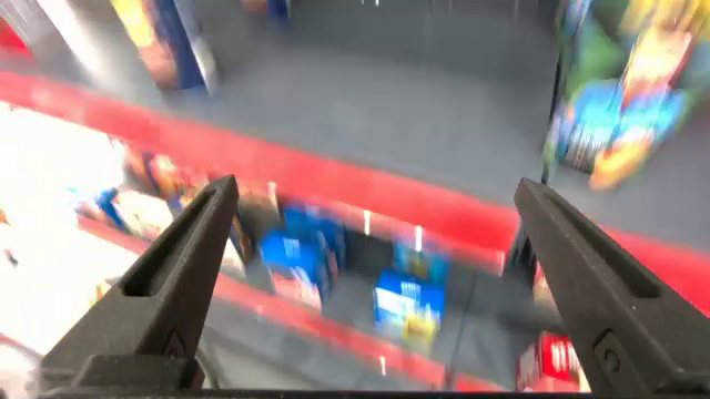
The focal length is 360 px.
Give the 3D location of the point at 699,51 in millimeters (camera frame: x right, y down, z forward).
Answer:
(170, -73, 177)

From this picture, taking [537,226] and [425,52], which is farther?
[425,52]

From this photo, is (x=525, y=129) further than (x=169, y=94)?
No

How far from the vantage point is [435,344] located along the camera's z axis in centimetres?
56.7

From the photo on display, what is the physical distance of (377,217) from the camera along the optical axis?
0.30 metres

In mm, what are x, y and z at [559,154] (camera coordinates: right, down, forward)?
(145, -31, 253)

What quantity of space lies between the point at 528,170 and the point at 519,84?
0.346 ft

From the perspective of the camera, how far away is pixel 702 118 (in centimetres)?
28.0

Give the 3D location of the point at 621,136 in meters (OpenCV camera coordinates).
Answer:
(0.166, -0.038, 0.222)

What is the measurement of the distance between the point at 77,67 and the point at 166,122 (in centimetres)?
15.9

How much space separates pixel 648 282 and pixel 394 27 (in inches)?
15.39

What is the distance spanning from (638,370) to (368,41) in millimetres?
384

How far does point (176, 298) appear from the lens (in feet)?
0.26

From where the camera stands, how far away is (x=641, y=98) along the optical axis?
203 mm

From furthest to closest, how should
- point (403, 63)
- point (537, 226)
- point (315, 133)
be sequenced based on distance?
point (403, 63), point (315, 133), point (537, 226)

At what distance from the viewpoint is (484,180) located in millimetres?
261

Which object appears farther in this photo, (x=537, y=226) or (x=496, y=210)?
(x=496, y=210)

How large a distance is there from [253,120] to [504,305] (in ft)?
1.64

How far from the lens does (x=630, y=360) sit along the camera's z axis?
71 mm

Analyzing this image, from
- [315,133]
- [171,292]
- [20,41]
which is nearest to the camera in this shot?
[171,292]

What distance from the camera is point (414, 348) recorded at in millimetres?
564

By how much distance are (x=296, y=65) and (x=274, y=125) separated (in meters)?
0.09

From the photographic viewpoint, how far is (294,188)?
12.45 inches
